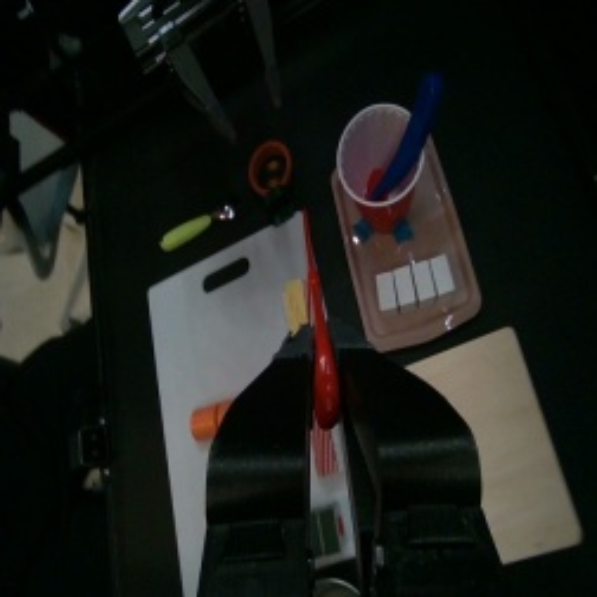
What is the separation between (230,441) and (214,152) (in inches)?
24.00

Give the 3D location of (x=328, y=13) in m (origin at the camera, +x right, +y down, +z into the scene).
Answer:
(0.050, -0.362, 0.622)

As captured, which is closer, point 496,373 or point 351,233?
point 496,373

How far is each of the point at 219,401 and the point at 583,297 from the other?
18.84 inches

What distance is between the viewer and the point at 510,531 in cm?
36.8

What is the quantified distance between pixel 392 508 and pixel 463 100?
0.557m

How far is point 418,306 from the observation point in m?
0.481

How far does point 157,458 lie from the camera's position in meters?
0.550

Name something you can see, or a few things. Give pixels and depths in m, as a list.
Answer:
- knife [323, 373]: 0.111 m
- carrot [207, 422]: 0.505 m

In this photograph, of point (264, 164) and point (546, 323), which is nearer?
point (546, 323)

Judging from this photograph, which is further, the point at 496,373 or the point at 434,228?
the point at 434,228

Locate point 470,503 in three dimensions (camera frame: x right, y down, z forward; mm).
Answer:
(33, 30, 71)

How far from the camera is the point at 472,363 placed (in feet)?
1.188

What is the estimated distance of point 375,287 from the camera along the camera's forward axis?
503 mm

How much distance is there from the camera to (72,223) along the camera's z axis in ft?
5.857

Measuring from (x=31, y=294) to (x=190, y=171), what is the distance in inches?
64.15

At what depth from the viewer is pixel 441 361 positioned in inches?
14.25

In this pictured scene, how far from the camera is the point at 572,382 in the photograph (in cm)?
42.1
